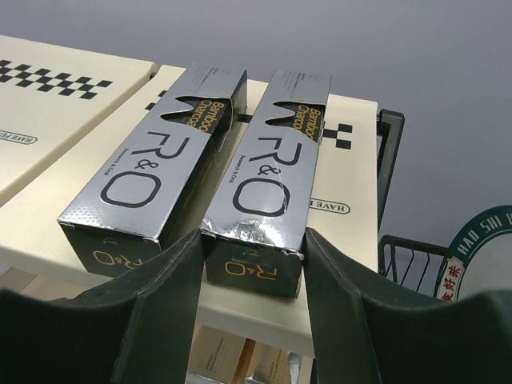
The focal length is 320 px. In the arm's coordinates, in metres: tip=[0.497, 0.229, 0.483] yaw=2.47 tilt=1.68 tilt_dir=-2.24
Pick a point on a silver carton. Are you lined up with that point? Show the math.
Silver carton: at (253, 227)
Where the gripper would land if lowered straight down: (253, 235)
Offset right in the picture ≈ 0.000 m
Offset up in the picture ≈ -0.006 m, ignoring height (the point only appears above the landing spot because of the viewpoint)
Picture right, in the arm's axes = (cos(yaw), sin(yaw)) = (cos(2.47), sin(2.47)) = (-0.783, 0.622)
Picture up, in the arm's axes = (-sin(yaw), cos(yaw)) = (-0.622, -0.783)
Move = offset right × picture right + offset up × picture up = 0.000 × (-0.783, 0.622) + (-0.006) × (-0.622, -0.783) = (0.004, 0.005) m
New position = tip + move = (0.497, 0.229) + (0.004, 0.005) = (0.501, 0.234) m
Distance to move = √(0.004² + 0.005²) = 0.006 m
Lined up (within 0.02 m)? 0.006 < 0.02, so yes
